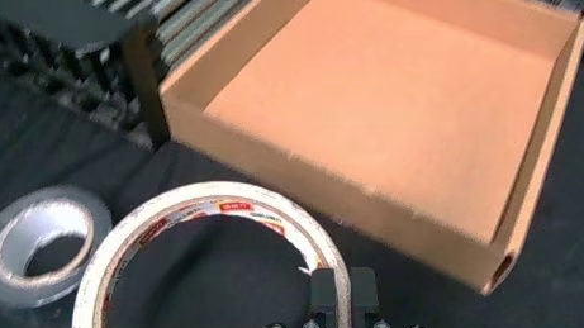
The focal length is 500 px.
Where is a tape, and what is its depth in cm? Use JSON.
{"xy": [47, 215], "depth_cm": 24.3}
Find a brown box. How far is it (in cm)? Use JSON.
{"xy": [388, 89], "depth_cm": 33.3}
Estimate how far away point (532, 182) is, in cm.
24.0
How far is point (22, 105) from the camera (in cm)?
31.4
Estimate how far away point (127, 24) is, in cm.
23.3
